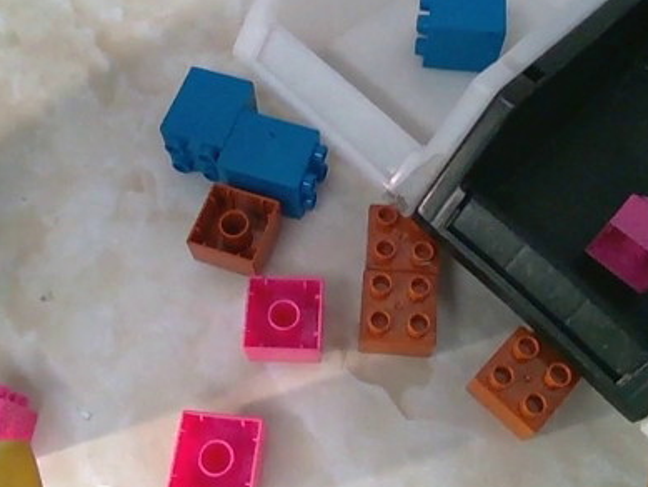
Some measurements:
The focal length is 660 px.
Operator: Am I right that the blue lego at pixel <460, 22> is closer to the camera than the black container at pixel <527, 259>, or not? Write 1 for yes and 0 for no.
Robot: 0
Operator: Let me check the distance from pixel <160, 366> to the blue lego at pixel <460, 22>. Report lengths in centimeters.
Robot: 21.5 centimeters
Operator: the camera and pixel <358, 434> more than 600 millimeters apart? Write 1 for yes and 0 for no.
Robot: 0
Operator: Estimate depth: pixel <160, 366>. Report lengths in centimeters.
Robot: 28.5 centimeters
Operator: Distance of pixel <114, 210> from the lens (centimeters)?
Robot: 31.6 centimeters
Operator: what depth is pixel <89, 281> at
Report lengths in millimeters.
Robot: 302 millimeters
